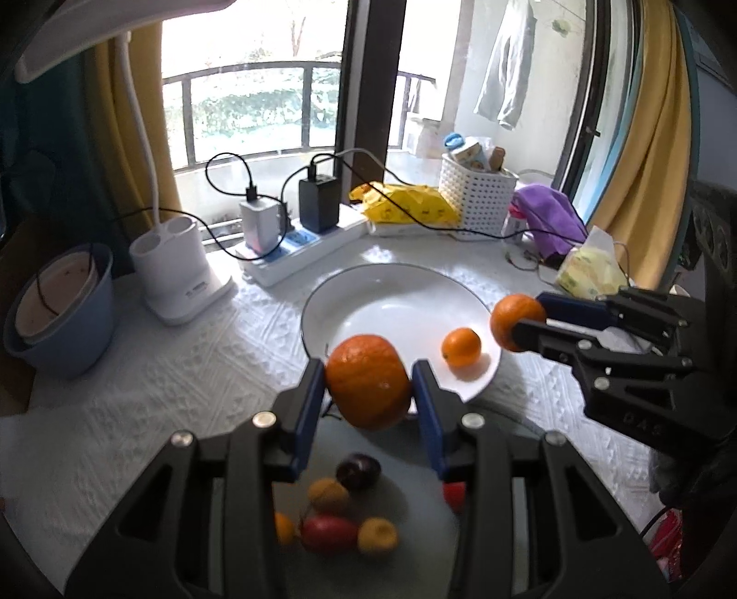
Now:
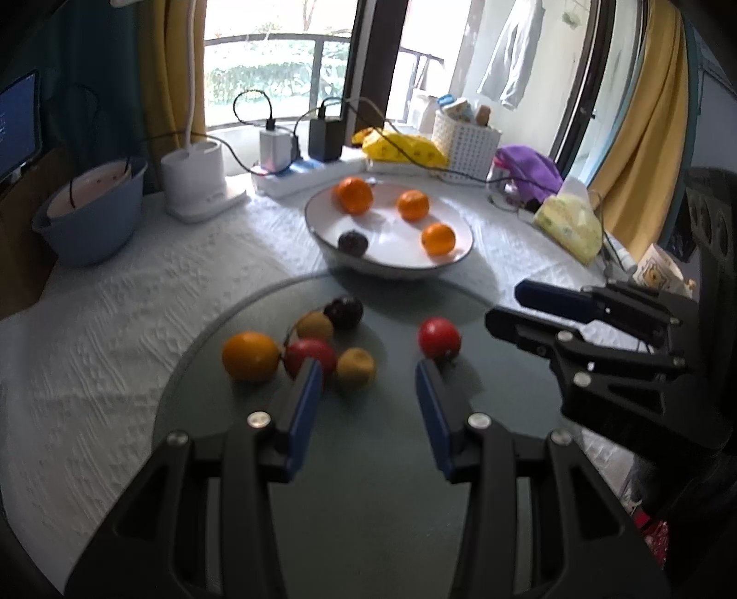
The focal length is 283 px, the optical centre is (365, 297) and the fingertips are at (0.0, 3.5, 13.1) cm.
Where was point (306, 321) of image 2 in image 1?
[322, 498]
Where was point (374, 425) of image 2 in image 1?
[399, 579]
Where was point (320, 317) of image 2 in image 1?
[336, 487]
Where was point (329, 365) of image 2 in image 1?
[349, 539]
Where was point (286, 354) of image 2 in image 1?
[302, 535]
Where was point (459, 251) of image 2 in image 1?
[485, 360]
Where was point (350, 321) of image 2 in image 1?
[367, 481]
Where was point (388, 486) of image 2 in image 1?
out of view
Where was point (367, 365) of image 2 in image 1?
[390, 541]
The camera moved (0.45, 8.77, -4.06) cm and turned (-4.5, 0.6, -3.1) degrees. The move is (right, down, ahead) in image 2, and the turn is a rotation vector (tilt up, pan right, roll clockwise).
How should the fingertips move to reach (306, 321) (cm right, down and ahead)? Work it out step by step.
Match in image 1: (322, 498)
Lens distortion: too large to triangulate
Depth ≈ 18.4 cm
Right of the camera ≈ -4.0 cm
Down from the camera ≈ 1.6 cm
Offset = (right, down, depth) - fingertips = (-4.0, 1.6, 18.4) - (0.0, 3.5, 13.1) = (-4.0, -1.9, 5.3) cm
Is that point where the fingertips would close? no
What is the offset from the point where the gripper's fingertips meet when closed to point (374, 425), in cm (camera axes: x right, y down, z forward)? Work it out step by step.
Match in image 1: (399, 579)
Lens distortion: too large to triangulate
Depth ≈ 16.2 cm
Right of the camera ≈ 0.5 cm
Down from the camera ≈ 7.9 cm
Offset = (right, down, depth) - fingertips = (0.5, 7.9, 16.2) - (0.0, 3.5, 13.1) = (0.5, 4.4, 3.1) cm
Is that point where the fingertips would close? no
